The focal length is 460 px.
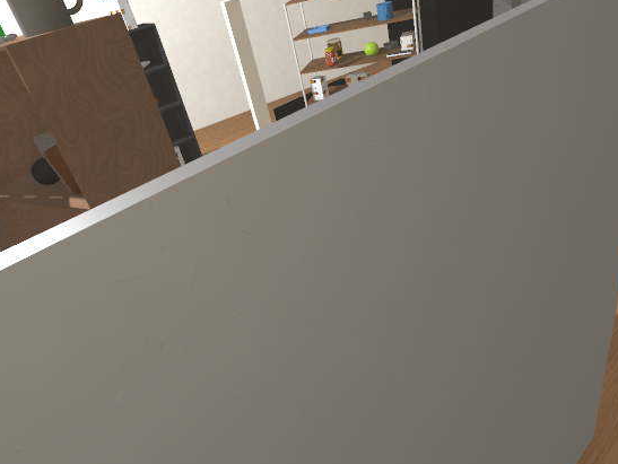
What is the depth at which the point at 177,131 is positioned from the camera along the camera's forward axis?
279.2 cm

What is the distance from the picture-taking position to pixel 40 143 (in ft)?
3.331

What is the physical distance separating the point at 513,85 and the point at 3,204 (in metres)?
1.078

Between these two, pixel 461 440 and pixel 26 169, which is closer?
pixel 461 440

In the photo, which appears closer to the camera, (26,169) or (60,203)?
(60,203)

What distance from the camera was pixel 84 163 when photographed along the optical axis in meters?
0.773

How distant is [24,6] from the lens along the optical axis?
0.729 m

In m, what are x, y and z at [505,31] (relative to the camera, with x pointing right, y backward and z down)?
(0.170, -0.395, -0.174)

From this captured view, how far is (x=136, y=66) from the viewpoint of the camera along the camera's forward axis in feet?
2.751

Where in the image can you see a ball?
[44,173]

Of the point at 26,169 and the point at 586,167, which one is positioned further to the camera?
the point at 26,169

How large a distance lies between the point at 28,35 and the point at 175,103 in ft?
6.030

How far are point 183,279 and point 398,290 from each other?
21.0 centimetres

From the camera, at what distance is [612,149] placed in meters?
0.654

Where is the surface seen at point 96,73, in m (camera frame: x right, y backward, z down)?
(-0.364, -0.774, -0.271)

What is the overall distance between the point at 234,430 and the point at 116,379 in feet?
0.349

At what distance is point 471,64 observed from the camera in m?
0.378

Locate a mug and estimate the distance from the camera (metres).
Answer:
[40,1], 0.733 metres

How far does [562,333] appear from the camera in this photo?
2.454 ft
